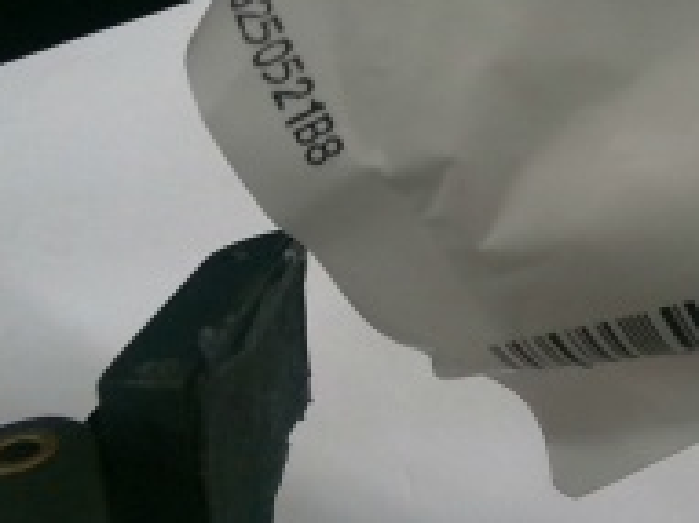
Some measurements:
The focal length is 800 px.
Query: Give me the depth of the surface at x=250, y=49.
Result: 3.0in
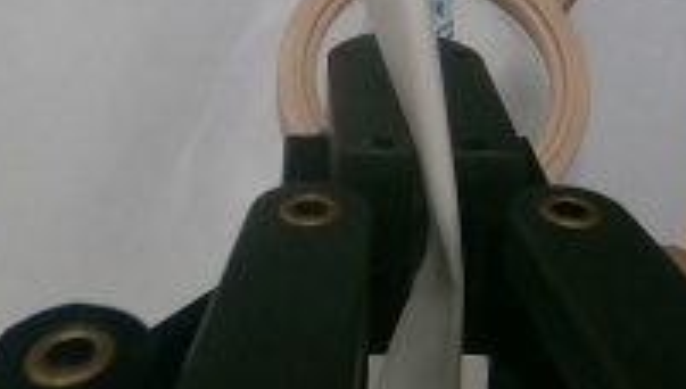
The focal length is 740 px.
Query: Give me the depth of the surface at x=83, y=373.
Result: 2.4in
